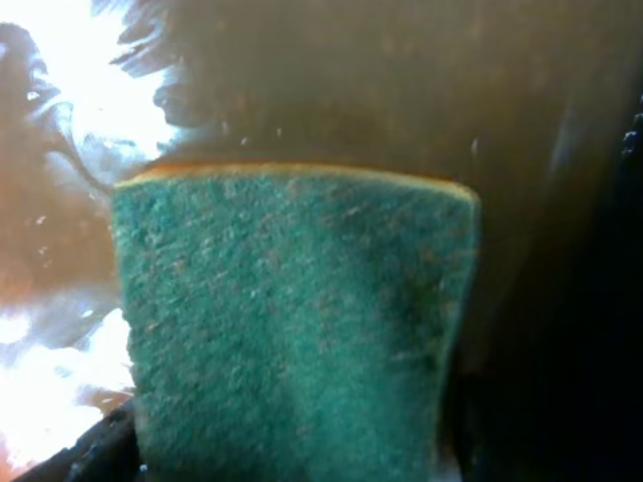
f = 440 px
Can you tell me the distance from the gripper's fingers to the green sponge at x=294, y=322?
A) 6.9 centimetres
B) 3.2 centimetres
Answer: B)
